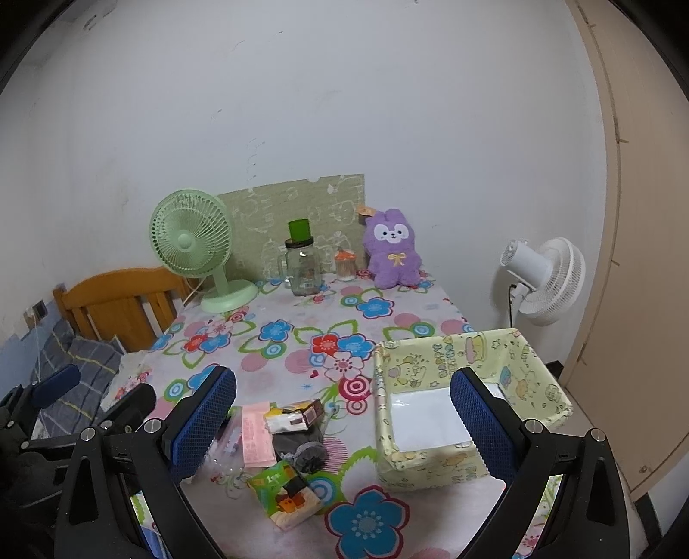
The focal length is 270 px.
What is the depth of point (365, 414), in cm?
33.2
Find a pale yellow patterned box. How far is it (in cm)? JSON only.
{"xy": [422, 363], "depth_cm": 31.6}
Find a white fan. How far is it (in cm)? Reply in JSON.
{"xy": [551, 272], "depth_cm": 59.7}
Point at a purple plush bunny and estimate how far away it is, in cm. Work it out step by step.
Location: (388, 237)
Endpoints: (369, 254), (414, 244)
Apparent span = √((414 − 369)² + (254 − 244)²) = 46 px
Actual span ≈ 12.2 cm
Distance = focal length × actual span / apparent span = 270 × 12.2 / 46 = 71.6 cm
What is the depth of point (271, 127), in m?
0.606
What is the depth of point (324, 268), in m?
0.799
